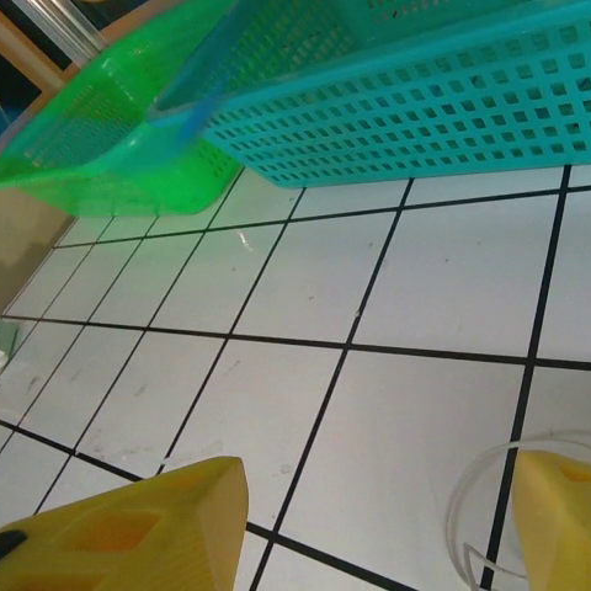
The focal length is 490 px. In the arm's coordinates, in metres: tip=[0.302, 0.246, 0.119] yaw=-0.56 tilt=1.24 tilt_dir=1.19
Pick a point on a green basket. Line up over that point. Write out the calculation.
Green basket: pixel (102, 169)
Going straight down, the gripper lands at: (528, 587)
Error right in the picture ≈ -0.229 m
Error up in the picture ≈ 0.285 m
Picture right, in the arm's axes = (cos(yaw), sin(yaw)) = (cos(-0.56), sin(-0.56)) = (0.847, -0.531)
Picture up, in the arm's axes = (-sin(yaw), cos(yaw)) = (0.531, 0.847)
Move = error right × picture right + error up × picture up = -0.229 × (0.847, -0.531) + 0.285 × (0.531, 0.847) = (-0.043, 0.363) m
Goal = tip + move = (0.302, 0.246) + (-0.043, 0.363) = (0.259, 0.609) m
Distance to move = √((-0.043)² + 0.363²) = 0.366 m
Lined up before the move (within 0.02 m)? 0.366 ≥ 0.02, so no
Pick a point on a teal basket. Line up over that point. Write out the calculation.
Teal basket: pixel (576, 92)
Going straight down, the gripper lands at: (528, 587)
Error right in the picture ≈ 0.077 m
Error up in the picture ≈ 0.165 m
Picture right, in the arm's axes = (cos(yaw), sin(yaw)) = (cos(-0.56), sin(-0.56)) = (0.847, -0.531)
Picture up, in the arm's axes = (-sin(yaw), cos(yaw)) = (0.531, 0.847)
Move = error right × picture right + error up × picture up = 0.077 × (0.847, -0.531) + 0.165 × (0.531, 0.847) = (0.153, 0.099) m
Goal = tip + move = (0.302, 0.246) + (0.153, 0.099) = (0.455, 0.345) m
Distance to move = √(0.153² + 0.099²) = 0.182 m
Lined up before the move (within 0.02 m)? 0.182 ≥ 0.02, so no
